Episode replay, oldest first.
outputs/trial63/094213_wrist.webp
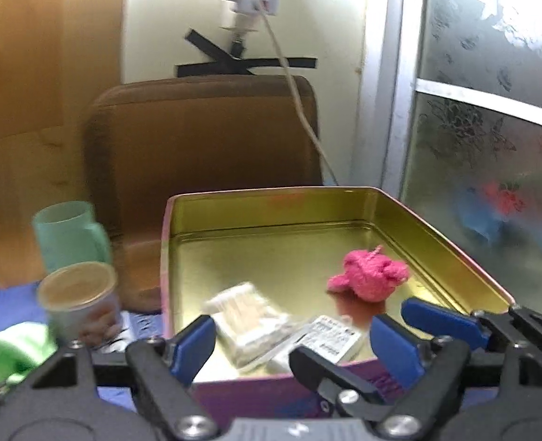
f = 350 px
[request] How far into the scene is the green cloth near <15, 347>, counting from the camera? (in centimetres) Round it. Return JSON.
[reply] {"result_cm": 22}
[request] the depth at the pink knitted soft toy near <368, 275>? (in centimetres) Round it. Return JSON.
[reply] {"result_cm": 34}
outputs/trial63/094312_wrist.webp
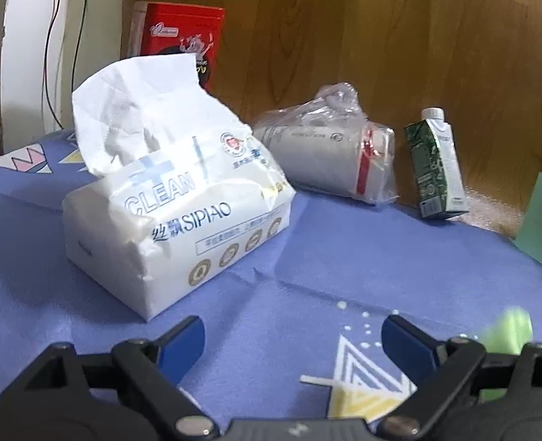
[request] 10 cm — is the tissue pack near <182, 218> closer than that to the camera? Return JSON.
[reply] {"result": false}
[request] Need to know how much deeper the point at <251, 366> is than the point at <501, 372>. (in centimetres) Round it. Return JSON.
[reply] {"result_cm": 8}
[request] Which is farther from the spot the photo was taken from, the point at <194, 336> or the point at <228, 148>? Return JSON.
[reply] {"result": "point at <228, 148>"}
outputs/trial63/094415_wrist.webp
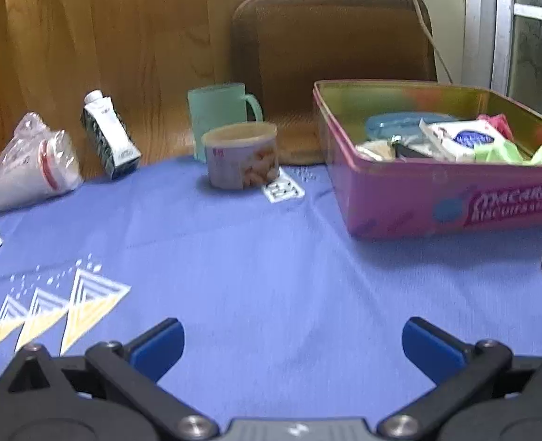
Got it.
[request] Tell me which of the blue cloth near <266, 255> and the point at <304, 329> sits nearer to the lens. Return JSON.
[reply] {"result": "point at <304, 329>"}
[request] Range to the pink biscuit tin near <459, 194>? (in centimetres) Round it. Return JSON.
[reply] {"result_cm": 25}
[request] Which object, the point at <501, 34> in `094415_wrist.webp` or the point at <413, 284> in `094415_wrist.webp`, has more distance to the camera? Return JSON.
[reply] {"result": "point at <501, 34> in `094415_wrist.webp`"}
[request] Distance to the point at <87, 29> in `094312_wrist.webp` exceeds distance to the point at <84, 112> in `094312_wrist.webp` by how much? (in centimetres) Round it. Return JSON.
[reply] {"result_cm": 33}
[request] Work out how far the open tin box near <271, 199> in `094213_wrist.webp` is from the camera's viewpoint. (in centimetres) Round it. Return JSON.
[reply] {"result_cm": 49}
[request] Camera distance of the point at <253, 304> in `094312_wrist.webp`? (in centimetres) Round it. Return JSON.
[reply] {"result_cm": 20}
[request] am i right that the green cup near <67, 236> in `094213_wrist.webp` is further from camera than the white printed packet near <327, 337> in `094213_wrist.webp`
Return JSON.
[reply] {"result": true}
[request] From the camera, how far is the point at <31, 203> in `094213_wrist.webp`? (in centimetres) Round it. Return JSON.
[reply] {"result_cm": 41}
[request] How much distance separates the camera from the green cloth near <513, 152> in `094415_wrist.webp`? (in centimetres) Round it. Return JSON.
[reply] {"result_cm": 29}
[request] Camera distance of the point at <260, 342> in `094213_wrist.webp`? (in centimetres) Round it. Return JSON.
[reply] {"result_cm": 29}
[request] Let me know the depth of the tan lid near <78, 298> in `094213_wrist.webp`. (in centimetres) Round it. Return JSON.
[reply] {"result_cm": 28}
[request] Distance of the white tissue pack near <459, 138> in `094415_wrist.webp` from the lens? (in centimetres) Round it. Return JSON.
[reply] {"result_cm": 34}
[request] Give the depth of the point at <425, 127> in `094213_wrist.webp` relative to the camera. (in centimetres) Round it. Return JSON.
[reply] {"result_cm": 55}
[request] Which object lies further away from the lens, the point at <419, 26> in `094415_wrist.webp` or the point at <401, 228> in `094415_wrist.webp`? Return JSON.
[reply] {"result": "point at <419, 26> in `094415_wrist.webp`"}
